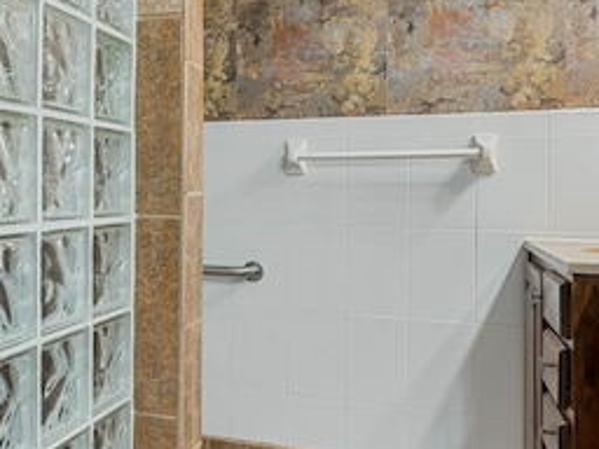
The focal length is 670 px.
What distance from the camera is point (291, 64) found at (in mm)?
2477

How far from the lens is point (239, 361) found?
2.54 m

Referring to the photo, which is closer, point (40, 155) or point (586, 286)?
point (40, 155)

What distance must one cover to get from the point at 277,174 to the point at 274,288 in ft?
1.36

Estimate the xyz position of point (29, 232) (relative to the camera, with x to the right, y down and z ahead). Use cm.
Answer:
(-50, 2, 117)

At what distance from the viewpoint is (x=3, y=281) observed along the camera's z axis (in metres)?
1.12

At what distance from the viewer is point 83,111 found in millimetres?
1360

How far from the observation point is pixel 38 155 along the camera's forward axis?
3.92 ft

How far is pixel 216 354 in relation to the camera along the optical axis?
8.36 ft

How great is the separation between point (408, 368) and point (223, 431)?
0.71m

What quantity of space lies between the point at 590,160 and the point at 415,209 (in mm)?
522

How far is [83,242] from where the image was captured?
138 cm

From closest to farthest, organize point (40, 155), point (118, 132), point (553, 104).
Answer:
point (40, 155), point (118, 132), point (553, 104)

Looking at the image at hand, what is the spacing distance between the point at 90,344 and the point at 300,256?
117 centimetres

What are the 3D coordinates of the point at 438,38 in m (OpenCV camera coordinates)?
(0.44, -0.63, 2.41)

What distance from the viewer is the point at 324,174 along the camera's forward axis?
97.1 inches

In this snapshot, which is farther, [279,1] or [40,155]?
[279,1]

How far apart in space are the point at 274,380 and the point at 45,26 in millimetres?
1651

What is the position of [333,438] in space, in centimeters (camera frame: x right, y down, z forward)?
(9, 74, 250)

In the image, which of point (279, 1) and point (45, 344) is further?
point (279, 1)

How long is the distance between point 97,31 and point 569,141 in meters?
1.58

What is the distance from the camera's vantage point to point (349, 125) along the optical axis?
96.3 inches

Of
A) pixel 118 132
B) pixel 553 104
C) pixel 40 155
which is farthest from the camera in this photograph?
pixel 553 104
